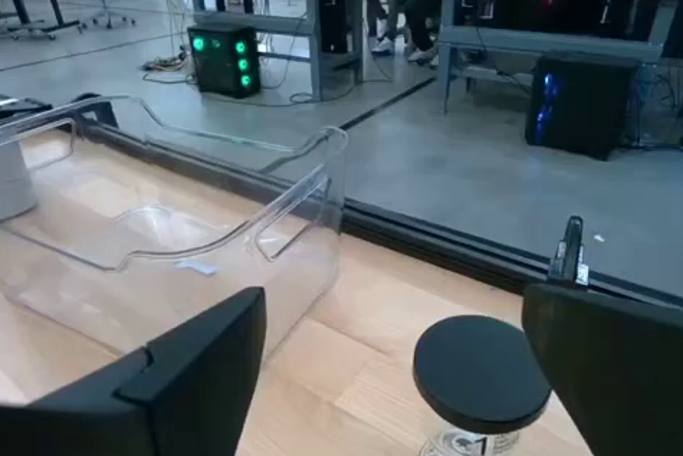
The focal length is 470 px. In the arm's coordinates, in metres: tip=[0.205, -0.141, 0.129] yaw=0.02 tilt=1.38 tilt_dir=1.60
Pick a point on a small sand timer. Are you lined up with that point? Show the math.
Small sand timer: pixel (480, 402)
Going straight down, the gripper lands: below the picture
Offset right in the picture ≈ 0.025 m
Offset up in the picture ≈ 0.011 m
Picture right, in the arm's axes = (cos(yaw), sin(yaw)) = (cos(0.02), sin(0.02)) = (1.000, 0.020)
Picture up, in the arm's axes = (-sin(yaw), cos(yaw)) = (-0.020, 1.000)
Move = offset right × picture right + offset up × picture up = 0.025 × (1.000, 0.020) + 0.011 × (-0.020, 1.000) = (0.025, 0.011) m
New position = tip + move = (0.205, -0.141) + (0.025, 0.011) = (0.230, -0.130) m
Distance to move = √(0.025² + 0.011²) = 0.027 m
Lined up (within 0.02 m)? 0.027 ≥ 0.02, so no
